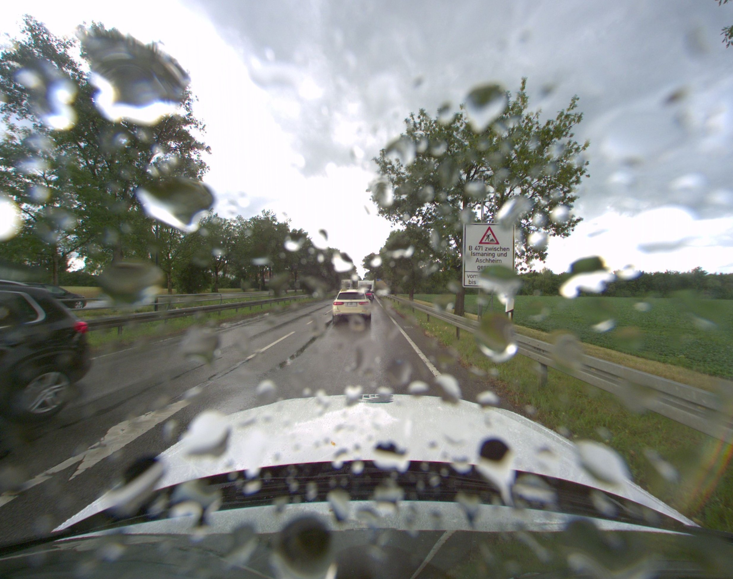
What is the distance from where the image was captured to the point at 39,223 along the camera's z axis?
2099cm

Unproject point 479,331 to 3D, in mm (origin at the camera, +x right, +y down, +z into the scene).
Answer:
(2354, 861, 6001)

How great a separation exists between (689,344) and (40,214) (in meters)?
42.9

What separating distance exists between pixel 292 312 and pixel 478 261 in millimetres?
11497

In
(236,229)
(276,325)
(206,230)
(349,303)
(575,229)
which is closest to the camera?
(276,325)

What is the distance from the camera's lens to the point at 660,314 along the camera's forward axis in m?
29.6

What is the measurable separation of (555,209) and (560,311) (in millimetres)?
21771

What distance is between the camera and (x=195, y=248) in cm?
3657

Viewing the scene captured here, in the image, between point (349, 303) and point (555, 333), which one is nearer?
point (349, 303)

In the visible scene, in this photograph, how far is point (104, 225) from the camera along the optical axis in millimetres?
22918

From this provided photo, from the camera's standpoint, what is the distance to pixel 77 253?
86.0 feet

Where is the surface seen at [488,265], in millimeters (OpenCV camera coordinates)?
(4709, -905, 11144)

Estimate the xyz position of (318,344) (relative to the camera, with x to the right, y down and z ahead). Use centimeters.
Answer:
(-131, 146, 774)

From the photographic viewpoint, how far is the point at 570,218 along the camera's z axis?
51.0 feet

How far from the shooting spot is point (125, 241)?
25.9 m

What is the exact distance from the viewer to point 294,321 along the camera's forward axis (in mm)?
13339

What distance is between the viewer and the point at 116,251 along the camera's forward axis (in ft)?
92.2

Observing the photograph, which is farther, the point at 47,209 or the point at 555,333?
the point at 47,209

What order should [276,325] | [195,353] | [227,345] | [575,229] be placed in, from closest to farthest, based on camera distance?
[195,353] < [227,345] < [276,325] < [575,229]

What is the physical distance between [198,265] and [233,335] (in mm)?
39859

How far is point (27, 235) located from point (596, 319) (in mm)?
45389

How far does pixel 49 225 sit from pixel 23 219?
3282mm

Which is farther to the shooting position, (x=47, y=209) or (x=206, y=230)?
(x=206, y=230)
